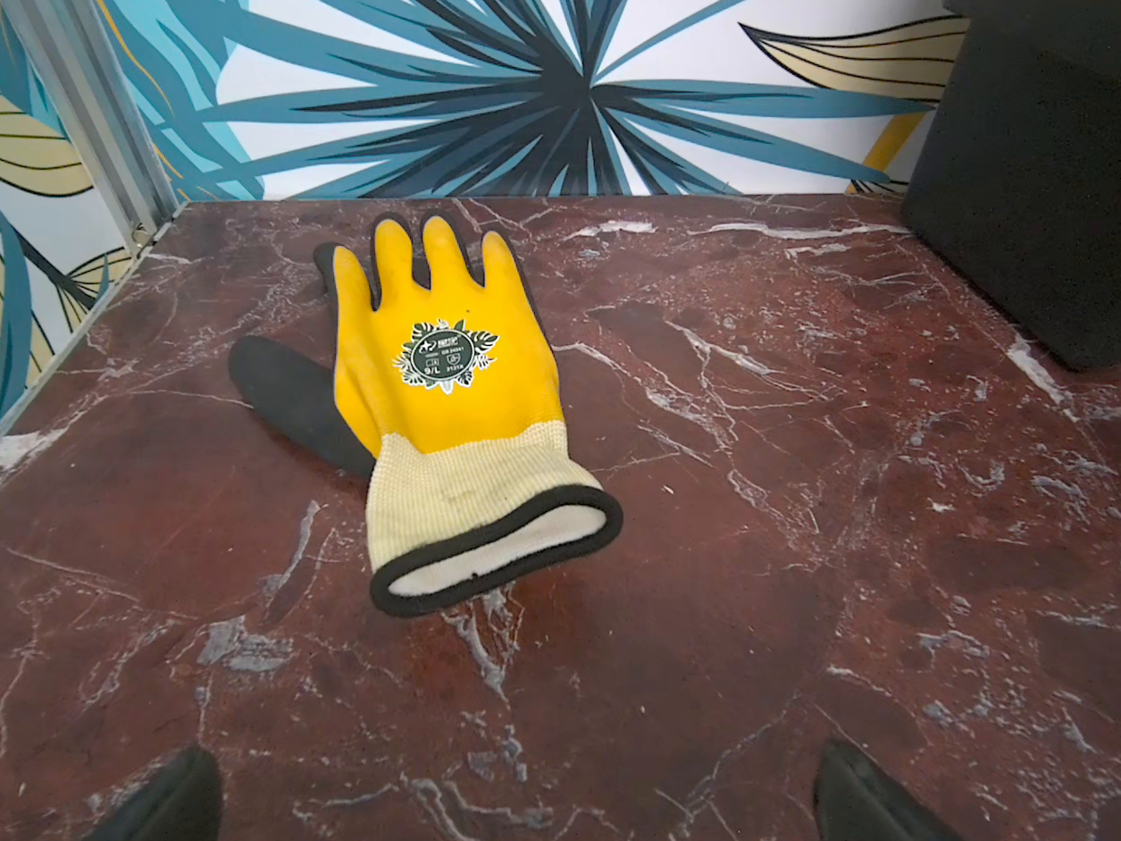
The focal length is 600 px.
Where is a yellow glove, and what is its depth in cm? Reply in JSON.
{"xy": [482, 505], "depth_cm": 19.6}
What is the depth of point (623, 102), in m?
0.390
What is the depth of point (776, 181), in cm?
42.1
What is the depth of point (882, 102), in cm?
38.4
